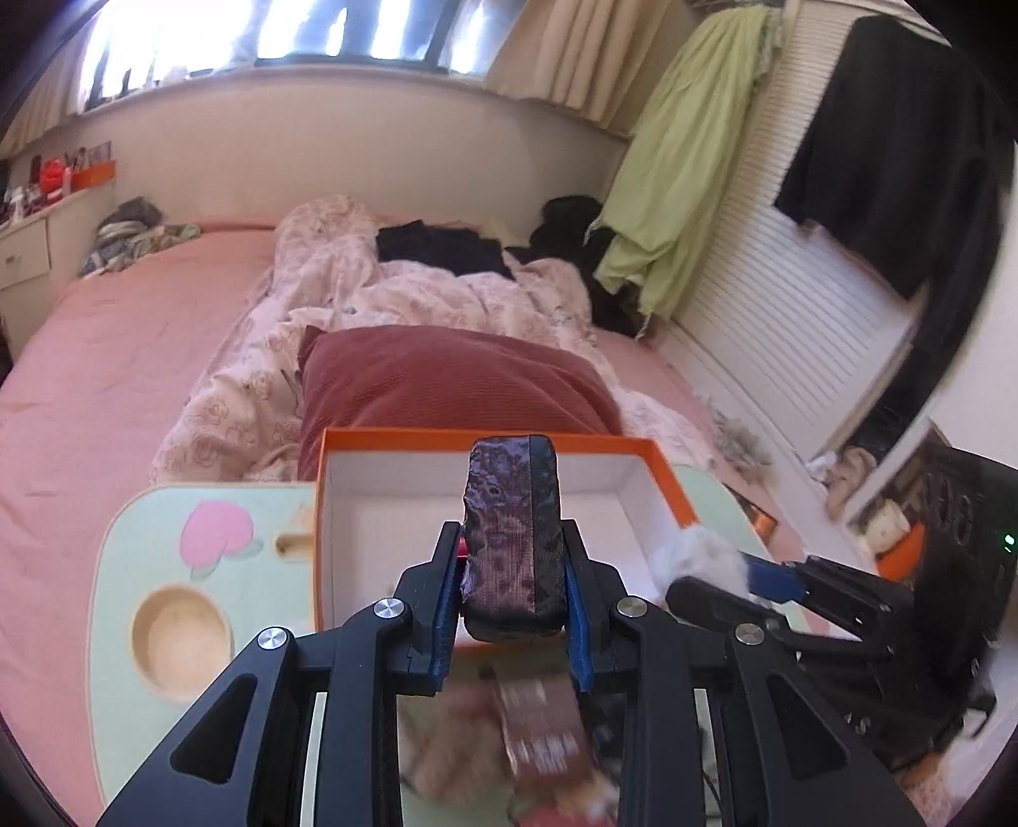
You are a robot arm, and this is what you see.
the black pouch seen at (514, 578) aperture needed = 1.0 inches.
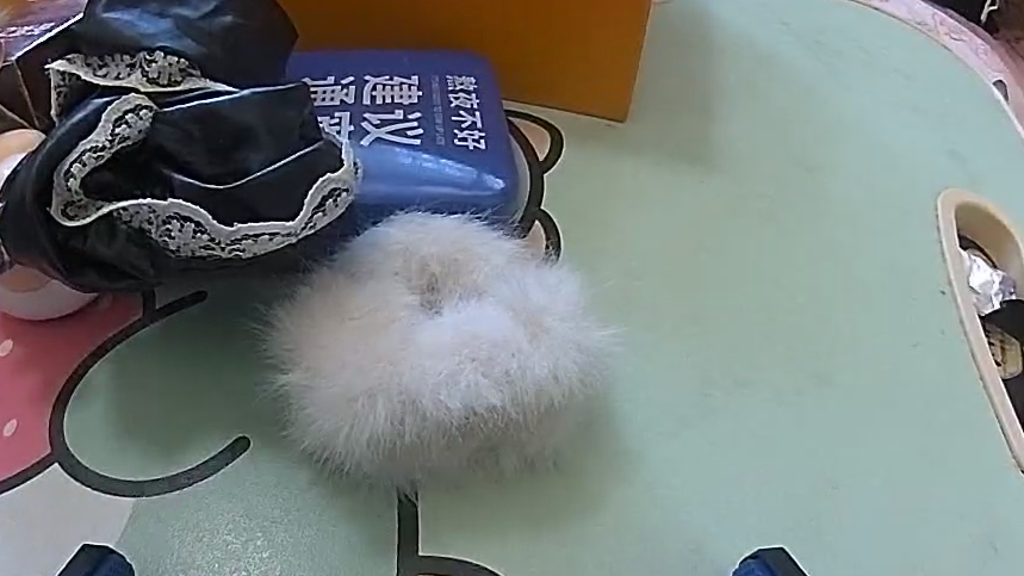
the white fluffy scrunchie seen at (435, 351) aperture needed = 2.1 inches.
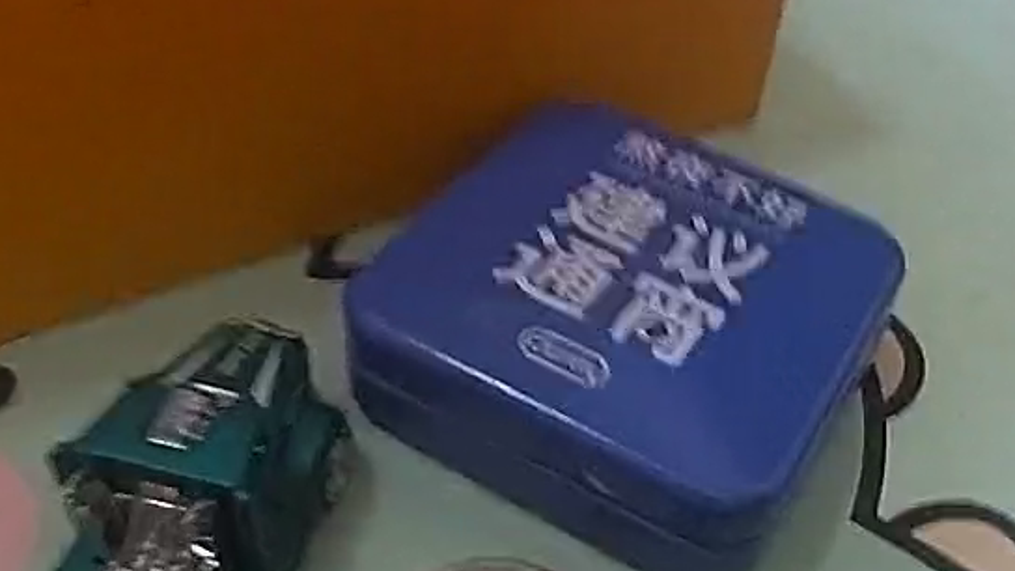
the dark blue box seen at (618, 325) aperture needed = 2.4 inches.
